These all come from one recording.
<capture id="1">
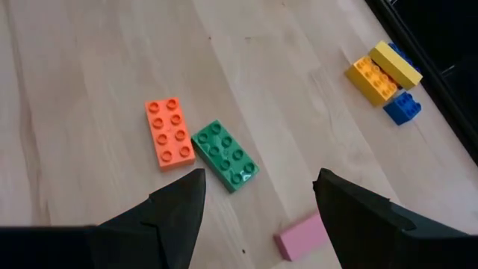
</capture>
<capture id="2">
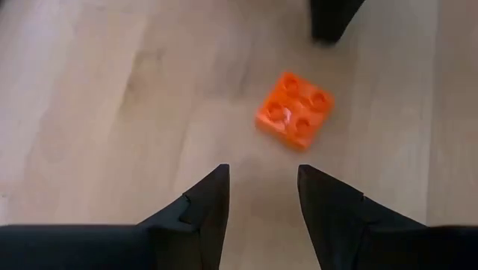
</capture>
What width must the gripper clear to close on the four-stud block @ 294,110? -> About 3.3 centimeters
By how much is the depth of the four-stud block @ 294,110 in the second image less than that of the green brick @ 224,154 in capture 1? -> 9.1 centimeters
